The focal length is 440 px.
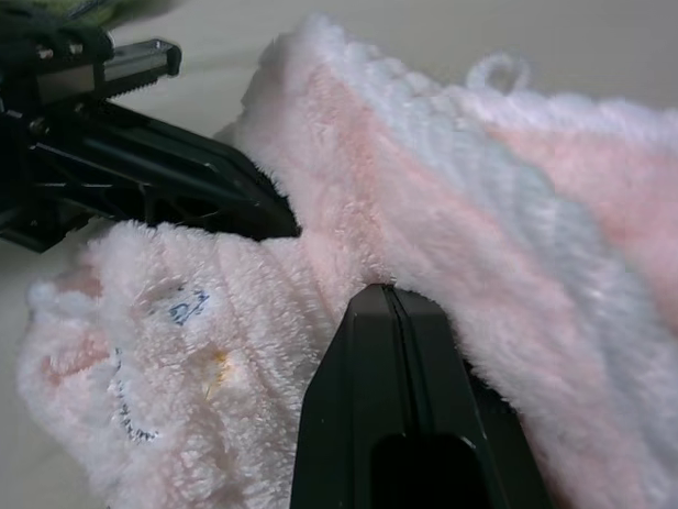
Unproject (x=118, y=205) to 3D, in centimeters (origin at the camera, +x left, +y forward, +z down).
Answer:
(6.1, 12.0, -1.4)

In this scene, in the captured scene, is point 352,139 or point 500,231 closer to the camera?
point 500,231

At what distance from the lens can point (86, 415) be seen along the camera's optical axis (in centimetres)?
8.3

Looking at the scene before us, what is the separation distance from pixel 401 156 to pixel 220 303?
0.151ft

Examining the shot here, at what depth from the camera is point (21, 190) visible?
0.115 m

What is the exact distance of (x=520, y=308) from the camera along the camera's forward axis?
6.3cm

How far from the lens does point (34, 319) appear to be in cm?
9.7

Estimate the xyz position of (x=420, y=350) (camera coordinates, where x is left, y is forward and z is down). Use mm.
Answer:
(-12, 64, 14)

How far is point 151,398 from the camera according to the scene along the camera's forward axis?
0.256 ft

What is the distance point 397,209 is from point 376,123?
0.066 feet

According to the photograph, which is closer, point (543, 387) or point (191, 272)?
point (543, 387)

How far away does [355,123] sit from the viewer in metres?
0.095

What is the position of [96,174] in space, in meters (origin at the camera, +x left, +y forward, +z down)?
(0.064, 0.113, -0.021)

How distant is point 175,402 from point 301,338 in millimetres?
25

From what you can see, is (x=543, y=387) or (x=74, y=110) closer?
(x=543, y=387)

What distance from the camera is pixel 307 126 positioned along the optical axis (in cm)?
10.7

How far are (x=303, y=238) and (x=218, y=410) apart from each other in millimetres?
44

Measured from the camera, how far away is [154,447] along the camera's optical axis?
7.3 centimetres

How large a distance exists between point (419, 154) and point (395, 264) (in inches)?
0.85

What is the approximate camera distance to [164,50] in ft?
0.494
